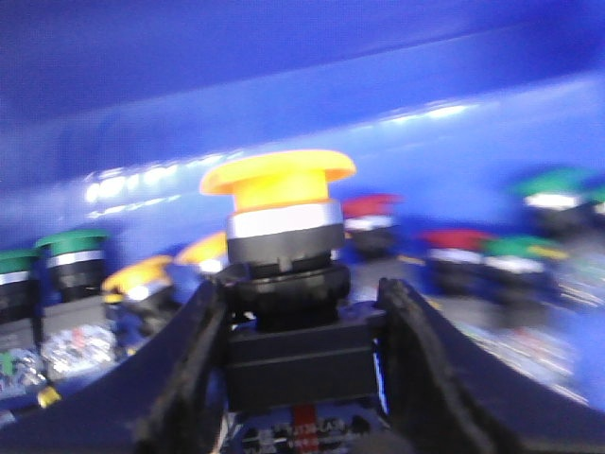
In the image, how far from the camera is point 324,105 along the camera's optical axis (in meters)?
0.31

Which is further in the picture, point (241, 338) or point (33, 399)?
point (33, 399)

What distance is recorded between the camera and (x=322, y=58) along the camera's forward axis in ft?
0.99

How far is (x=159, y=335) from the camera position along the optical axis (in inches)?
3.61

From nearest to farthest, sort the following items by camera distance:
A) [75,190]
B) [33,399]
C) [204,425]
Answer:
[204,425] < [33,399] < [75,190]

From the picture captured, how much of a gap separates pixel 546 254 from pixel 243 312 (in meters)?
0.21

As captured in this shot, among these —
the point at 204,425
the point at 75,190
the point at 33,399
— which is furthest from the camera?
the point at 75,190

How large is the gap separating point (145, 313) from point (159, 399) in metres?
0.20

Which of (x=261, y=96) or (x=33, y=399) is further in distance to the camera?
(x=261, y=96)

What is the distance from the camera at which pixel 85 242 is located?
260 mm

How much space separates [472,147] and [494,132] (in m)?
0.02

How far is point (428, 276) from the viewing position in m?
0.26

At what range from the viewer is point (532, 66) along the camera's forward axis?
31.2cm

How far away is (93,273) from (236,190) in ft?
0.60

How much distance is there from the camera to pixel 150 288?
9.95 inches

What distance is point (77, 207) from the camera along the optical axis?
0.29m

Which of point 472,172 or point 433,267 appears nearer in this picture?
point 433,267

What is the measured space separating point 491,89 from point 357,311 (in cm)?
24.9

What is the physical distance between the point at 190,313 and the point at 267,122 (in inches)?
8.59

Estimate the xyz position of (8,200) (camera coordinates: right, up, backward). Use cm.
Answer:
(-18.1, 0.4, -28.9)

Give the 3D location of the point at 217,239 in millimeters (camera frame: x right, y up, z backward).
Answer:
(-46, -17, -253)

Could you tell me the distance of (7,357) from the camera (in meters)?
0.24

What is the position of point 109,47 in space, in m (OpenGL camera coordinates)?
(-0.100, 0.082, -0.241)
